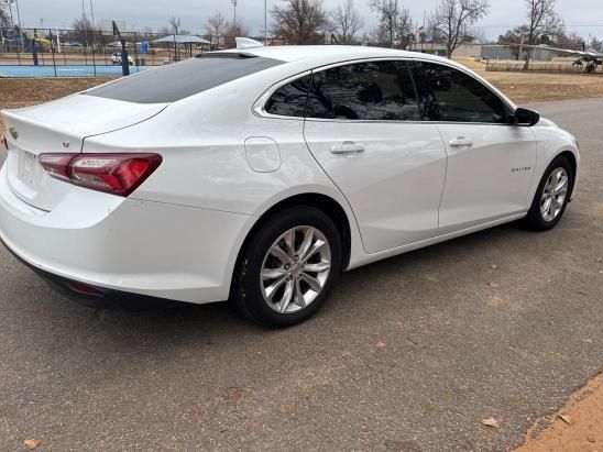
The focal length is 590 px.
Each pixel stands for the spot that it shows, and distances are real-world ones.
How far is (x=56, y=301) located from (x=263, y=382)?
1628 millimetres

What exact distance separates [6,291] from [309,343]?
2132 millimetres

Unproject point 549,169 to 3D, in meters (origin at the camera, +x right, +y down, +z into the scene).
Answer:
(2.24, -0.51, 5.31)

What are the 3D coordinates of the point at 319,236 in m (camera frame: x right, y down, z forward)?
(0.11, 0.07, 3.54)

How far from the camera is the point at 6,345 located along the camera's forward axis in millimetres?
3278

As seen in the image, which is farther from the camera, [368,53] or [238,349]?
[368,53]

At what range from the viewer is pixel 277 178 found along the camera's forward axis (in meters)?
3.19

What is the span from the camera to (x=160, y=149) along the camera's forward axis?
2850mm

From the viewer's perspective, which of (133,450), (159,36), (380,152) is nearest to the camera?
(133,450)

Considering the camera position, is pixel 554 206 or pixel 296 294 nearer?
pixel 296 294

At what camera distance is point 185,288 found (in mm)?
3042

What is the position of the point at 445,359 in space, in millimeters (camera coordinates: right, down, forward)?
(805, 747, 3288)

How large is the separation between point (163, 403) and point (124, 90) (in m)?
1.95

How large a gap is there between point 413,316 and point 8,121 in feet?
9.12

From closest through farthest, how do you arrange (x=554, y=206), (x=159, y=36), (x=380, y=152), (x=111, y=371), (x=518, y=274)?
(x=111, y=371) < (x=380, y=152) < (x=518, y=274) < (x=554, y=206) < (x=159, y=36)

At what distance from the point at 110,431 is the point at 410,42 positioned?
61.0 m

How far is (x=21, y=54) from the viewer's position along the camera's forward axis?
2115 inches

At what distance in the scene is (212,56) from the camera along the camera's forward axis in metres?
4.16

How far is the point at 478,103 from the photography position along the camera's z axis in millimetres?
4547

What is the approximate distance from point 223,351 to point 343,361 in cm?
67

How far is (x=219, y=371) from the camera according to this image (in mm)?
3107

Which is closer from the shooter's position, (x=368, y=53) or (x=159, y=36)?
(x=368, y=53)

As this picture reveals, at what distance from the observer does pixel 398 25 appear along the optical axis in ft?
219
